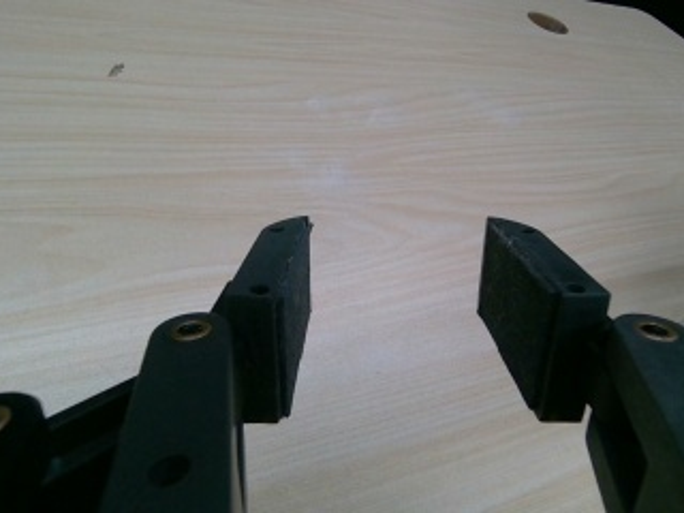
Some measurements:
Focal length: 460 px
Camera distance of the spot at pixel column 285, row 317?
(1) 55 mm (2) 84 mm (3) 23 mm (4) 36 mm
(2)
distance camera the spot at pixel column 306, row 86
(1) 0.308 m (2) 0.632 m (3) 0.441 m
(1)
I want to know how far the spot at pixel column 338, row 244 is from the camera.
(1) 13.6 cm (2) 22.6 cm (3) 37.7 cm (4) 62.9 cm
(2)
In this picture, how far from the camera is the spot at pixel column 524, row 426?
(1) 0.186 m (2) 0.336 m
(1)
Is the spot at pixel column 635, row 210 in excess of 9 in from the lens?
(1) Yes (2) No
(1)
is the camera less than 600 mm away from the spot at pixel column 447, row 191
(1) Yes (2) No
(1)
